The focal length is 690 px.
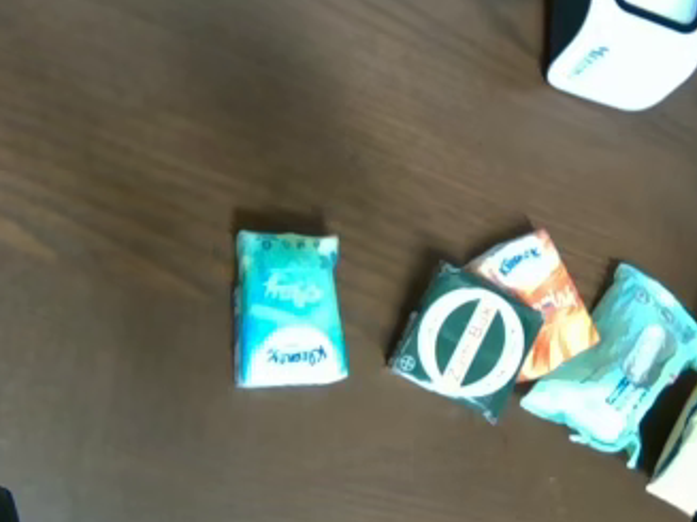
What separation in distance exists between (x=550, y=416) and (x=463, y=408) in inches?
1.92

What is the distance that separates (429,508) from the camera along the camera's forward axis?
36.6 cm

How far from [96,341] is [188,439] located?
0.211 feet

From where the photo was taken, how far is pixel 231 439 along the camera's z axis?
340 mm

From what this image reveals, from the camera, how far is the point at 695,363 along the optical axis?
0.405 meters

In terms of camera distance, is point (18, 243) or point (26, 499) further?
point (18, 243)

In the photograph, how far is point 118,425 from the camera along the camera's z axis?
324 mm

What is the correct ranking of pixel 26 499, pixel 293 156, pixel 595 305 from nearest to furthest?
pixel 26 499
pixel 293 156
pixel 595 305

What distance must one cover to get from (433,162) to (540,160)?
0.257ft

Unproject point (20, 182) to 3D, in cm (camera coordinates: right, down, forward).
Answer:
(-15.9, -3.8, 33.6)

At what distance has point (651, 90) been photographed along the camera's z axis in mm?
460

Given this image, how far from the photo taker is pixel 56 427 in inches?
12.38

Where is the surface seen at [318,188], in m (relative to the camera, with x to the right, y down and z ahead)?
(-0.017, -0.040, 0.390)

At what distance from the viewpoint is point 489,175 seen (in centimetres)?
43.2

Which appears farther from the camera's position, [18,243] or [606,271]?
[606,271]

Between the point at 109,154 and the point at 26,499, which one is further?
the point at 109,154

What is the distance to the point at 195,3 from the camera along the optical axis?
0.393 meters

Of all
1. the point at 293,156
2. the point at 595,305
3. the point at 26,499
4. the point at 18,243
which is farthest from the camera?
the point at 595,305

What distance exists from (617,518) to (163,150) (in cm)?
33.4

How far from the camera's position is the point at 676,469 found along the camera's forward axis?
394 millimetres

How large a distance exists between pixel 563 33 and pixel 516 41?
0.032 meters

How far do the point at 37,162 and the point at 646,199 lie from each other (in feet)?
1.249

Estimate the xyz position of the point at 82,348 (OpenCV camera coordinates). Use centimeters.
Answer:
(-12.6, 4.2, 32.7)
